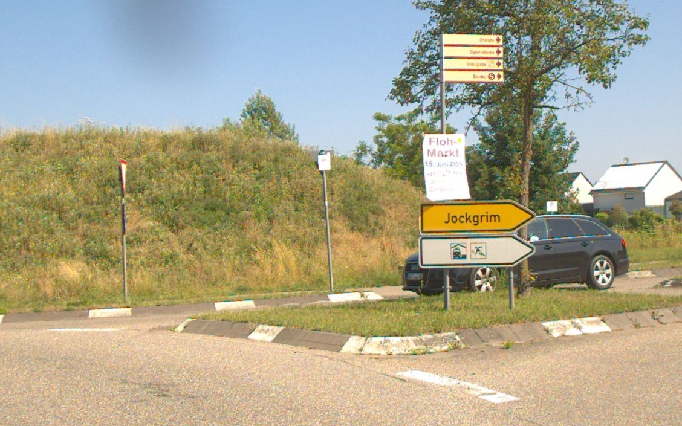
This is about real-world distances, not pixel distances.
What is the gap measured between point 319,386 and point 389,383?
24.9 inches

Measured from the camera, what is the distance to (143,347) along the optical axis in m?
11.1

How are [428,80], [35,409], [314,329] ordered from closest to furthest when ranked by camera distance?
[35,409], [314,329], [428,80]

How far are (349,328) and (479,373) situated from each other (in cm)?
243

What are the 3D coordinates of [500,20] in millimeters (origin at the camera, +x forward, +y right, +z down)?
(13816, 2265, -2603)

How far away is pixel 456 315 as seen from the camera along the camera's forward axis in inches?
484

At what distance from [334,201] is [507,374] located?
2100 centimetres

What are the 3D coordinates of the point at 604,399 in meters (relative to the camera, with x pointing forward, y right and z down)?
(7.66, 2.06, 1.39)

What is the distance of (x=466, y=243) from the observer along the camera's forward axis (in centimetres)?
1268

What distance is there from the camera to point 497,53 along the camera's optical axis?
49.0 ft

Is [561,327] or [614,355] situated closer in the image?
[614,355]

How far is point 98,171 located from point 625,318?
66.2 feet

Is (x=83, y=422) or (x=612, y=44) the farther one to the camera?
(x=612, y=44)

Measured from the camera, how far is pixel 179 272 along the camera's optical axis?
24.7 metres

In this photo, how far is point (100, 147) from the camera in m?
30.4

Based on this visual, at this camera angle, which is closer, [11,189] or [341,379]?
[341,379]

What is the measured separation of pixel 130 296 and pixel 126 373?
10.8 m

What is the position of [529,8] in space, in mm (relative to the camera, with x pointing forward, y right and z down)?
(13454, 2604, -2690)

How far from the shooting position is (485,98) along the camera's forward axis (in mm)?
15418

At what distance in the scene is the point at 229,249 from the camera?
26327mm

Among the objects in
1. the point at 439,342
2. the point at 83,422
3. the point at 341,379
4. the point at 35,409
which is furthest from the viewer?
the point at 439,342

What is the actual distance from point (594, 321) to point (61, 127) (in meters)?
23.3

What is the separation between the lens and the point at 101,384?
8.38 meters
